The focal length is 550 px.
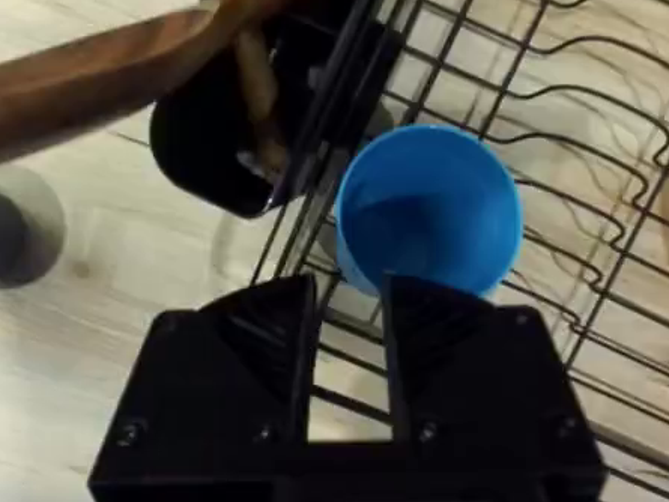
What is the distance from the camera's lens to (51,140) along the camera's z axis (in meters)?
0.116

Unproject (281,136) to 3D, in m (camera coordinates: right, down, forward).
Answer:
(-0.025, -0.054, 0.258)

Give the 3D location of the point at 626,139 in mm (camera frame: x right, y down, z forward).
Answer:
(179, -69, 334)

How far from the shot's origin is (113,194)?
332mm

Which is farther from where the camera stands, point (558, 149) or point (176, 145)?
point (558, 149)

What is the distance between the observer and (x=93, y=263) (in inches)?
13.28

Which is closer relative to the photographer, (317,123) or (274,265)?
(317,123)

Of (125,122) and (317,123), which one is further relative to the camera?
(125,122)

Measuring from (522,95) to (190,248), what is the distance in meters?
0.220

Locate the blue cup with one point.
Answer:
(432, 218)

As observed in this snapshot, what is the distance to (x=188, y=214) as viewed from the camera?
0.335 m

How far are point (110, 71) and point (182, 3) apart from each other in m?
0.238

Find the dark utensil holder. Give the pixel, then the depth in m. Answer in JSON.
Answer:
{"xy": [236, 143], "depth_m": 0.265}

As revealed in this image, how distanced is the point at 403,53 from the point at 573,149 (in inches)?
4.70

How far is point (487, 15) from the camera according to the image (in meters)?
0.322

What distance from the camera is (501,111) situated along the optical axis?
1.080 feet

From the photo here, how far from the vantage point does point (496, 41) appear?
32.4 cm

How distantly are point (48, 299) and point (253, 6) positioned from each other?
245 mm

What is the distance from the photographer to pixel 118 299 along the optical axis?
1.117 ft
